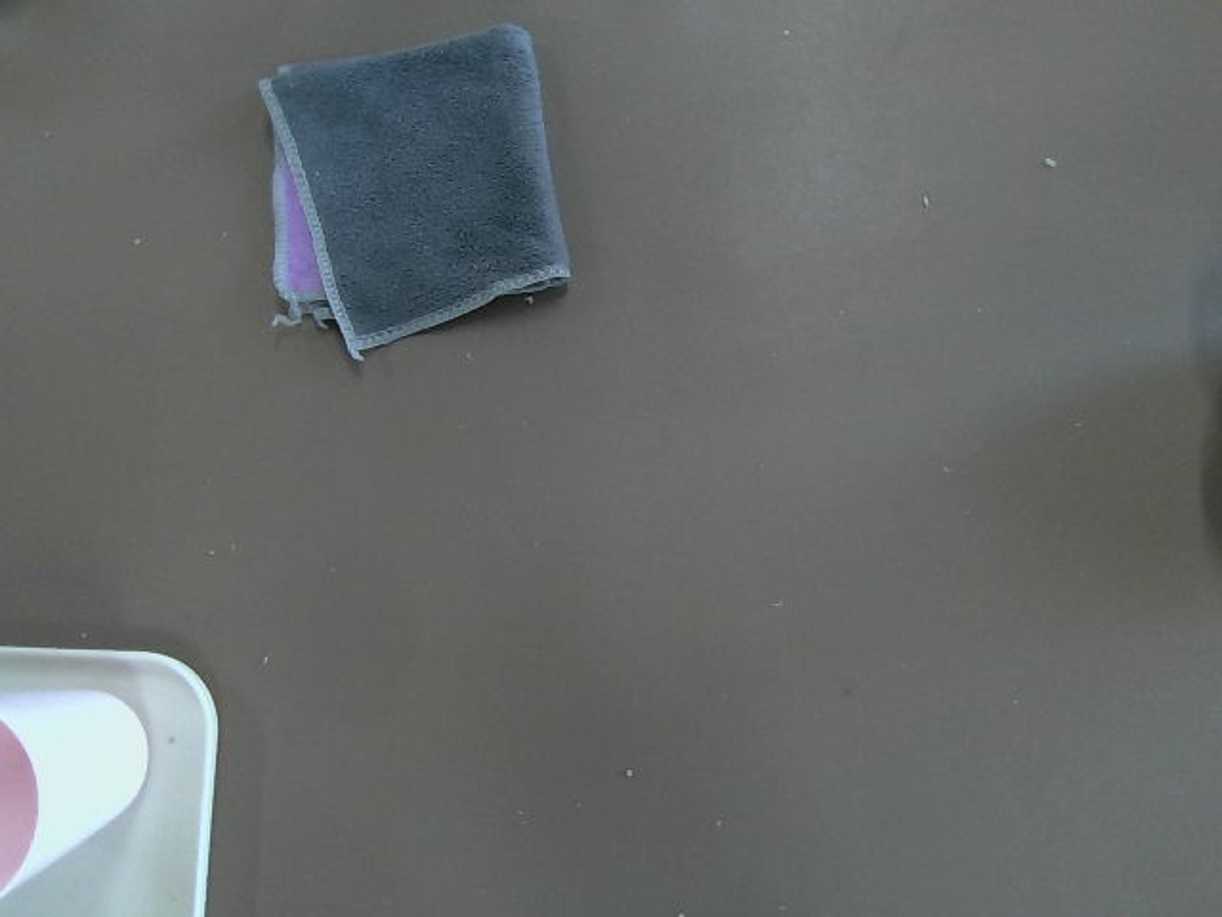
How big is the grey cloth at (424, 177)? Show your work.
True size ~ 12.4 cm
Opposite edges: (392, 52), (460, 313)
Apparent size = sqrt((460 - 392)**2 + (313 - 52)**2) = 270 px
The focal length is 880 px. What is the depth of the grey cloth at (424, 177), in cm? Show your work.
Depth = focal length * true size / apparent size = 880 * 12.4 / 270 = 40.4 cm
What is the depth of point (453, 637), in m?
0.382
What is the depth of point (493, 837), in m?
0.371
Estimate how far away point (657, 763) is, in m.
0.370
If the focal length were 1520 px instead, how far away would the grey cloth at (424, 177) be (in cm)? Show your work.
Depth = focal length * true size / apparent size = 1520 * 12.4 / 270 = 69.8 cm
